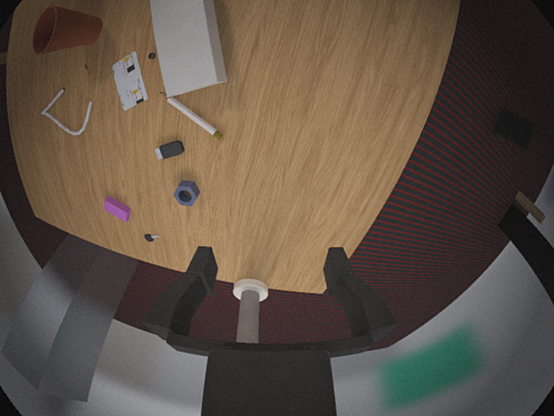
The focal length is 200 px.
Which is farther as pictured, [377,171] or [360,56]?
[377,171]

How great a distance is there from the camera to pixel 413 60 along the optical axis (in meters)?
0.205

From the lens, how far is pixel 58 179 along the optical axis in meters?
0.299

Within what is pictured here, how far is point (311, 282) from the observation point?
49.5cm

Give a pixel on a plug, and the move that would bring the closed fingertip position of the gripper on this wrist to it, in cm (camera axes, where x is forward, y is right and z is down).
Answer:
(170, 150), offset (15.7, -16.2, -12.2)

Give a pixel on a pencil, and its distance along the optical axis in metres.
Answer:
[193,116], 0.255 metres

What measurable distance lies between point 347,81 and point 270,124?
0.128m

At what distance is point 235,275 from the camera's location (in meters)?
0.474

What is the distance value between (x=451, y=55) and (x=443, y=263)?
2283 millimetres

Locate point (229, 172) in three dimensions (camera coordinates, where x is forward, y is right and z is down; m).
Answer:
(0.319, -0.076, -0.056)

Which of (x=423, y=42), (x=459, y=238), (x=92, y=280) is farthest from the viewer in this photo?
(x=459, y=238)

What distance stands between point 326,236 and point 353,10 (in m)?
0.398

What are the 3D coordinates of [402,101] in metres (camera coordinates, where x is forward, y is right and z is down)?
(0.247, 0.194, -0.165)

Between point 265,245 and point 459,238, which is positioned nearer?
point 265,245

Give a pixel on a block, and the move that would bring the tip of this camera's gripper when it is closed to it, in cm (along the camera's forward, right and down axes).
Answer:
[117,209], offset (21.2, -32.8, -2.9)

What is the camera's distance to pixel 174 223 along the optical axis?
37.8cm

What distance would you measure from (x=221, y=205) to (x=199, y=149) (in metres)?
0.109

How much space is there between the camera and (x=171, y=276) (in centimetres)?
184.4

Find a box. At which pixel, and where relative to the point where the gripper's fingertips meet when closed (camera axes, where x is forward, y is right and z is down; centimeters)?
(187, 44), offset (4.0, -9.7, -21.6)

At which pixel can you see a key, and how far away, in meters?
[151, 237], 0.398 meters

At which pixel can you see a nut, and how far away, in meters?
[184, 197], 0.334 meters

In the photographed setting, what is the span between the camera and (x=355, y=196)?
348 millimetres

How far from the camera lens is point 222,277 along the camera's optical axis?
1.578 ft
